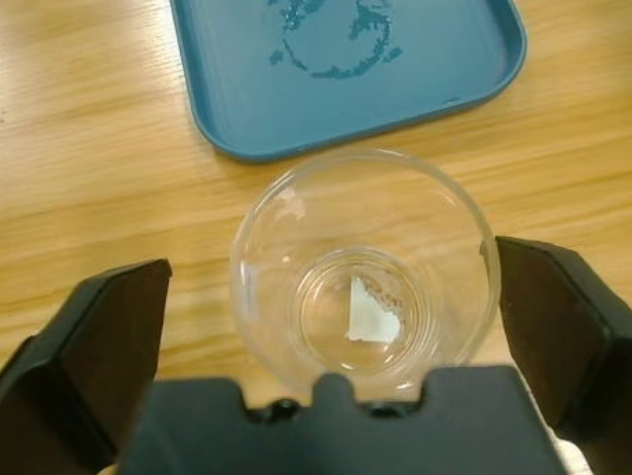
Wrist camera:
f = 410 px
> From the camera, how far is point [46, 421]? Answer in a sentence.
Measured from the camera, point [46, 421] is 7.1 centimeters away.
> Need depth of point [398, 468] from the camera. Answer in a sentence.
Measured from the camera, point [398, 468] is 4.4 centimeters away.
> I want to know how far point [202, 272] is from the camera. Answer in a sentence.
The z-distance from the camera to point [202, 272] is 20.0 centimeters.
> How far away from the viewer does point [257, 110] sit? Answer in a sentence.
The distance between the lens and point [257, 110] is 22.6 centimeters.
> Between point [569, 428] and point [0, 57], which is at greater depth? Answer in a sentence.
Of point [569, 428] and point [0, 57], the camera is farther from point [0, 57].
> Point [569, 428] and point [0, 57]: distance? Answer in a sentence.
The distance from point [569, 428] to point [0, 57] is 32.9 centimeters.
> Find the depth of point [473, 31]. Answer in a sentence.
Point [473, 31] appears at a camera distance of 22.8 centimeters.
